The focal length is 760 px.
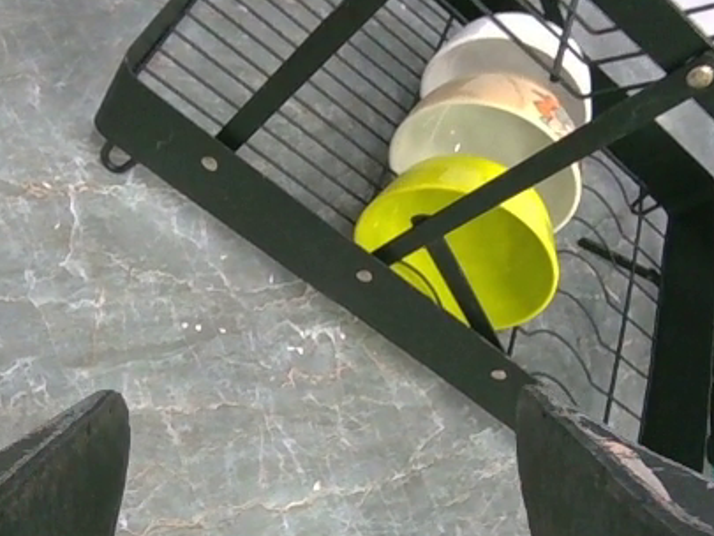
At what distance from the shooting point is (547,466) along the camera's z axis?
126 millimetres

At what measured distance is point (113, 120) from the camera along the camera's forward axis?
365 mm

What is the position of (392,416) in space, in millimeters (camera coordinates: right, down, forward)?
(20, 87, 439)

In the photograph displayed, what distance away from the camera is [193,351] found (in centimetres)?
38.3

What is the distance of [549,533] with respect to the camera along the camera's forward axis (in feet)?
0.410

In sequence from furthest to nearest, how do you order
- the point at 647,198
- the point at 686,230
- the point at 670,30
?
1. the point at 647,198
2. the point at 686,230
3. the point at 670,30

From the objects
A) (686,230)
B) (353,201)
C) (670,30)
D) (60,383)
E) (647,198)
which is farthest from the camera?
(647,198)

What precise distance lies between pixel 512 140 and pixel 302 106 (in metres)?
0.142

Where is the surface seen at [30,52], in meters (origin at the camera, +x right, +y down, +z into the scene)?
(-0.169, -0.112, 0.394)

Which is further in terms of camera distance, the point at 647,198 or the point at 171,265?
the point at 647,198

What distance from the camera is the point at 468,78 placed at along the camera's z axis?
1.484 feet

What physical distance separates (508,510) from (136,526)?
23.3 cm

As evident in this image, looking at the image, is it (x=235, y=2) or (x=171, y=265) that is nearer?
(x=171, y=265)

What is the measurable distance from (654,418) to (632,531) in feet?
1.546

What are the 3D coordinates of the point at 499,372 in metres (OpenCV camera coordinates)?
(0.077, 0.057, 0.413)

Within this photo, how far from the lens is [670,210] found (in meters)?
0.646

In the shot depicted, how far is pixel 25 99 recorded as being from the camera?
0.382 m

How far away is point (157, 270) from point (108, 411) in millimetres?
264

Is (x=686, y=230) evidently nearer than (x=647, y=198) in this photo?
Yes

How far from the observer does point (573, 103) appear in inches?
17.99

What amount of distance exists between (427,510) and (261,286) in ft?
0.518

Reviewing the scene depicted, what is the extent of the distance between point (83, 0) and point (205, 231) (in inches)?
5.77

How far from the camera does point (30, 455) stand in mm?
101
